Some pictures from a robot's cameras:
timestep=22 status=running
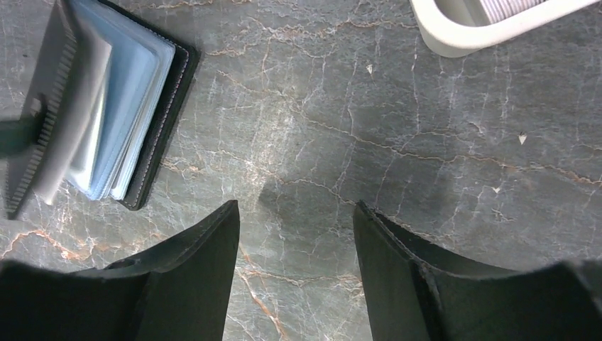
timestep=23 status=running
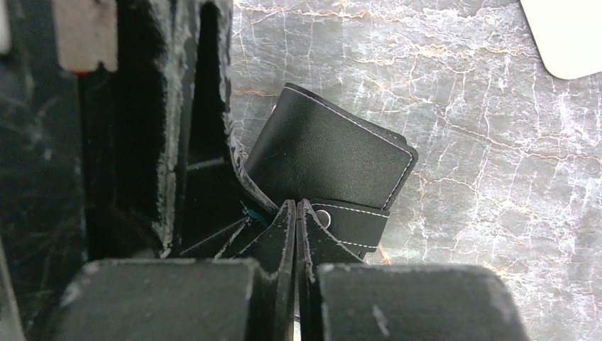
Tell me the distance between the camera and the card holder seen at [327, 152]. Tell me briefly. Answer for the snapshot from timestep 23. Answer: Close to 0.153 m.
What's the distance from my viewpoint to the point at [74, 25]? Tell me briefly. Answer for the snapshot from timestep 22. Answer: That's 0.124 m.
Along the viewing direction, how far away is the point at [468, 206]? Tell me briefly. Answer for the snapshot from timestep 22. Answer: I'd estimate 0.140 m.
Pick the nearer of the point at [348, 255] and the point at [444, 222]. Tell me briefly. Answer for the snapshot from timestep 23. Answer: The nearer one is the point at [348, 255].
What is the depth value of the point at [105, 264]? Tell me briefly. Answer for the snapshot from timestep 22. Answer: About 0.205 m from the camera.
